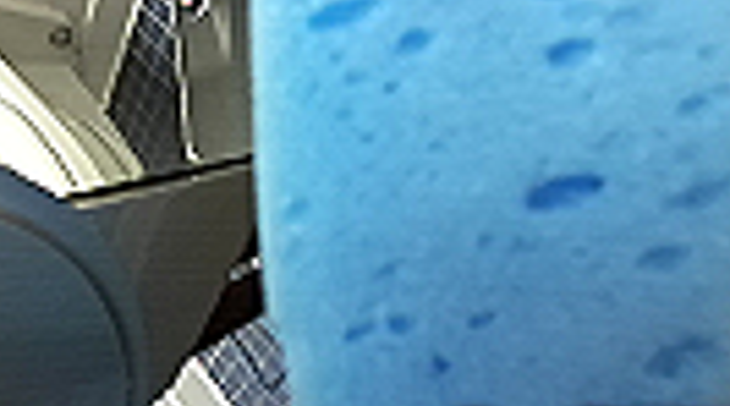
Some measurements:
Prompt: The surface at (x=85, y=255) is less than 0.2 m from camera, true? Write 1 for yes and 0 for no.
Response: 1

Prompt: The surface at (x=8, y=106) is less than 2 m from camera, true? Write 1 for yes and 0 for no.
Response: 1

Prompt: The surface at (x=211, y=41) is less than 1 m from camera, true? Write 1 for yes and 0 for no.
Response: 1

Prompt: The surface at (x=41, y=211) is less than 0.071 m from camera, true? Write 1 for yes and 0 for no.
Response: 0

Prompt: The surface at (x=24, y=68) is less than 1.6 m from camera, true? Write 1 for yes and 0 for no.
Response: 1

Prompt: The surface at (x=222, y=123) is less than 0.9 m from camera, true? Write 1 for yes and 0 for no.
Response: 1

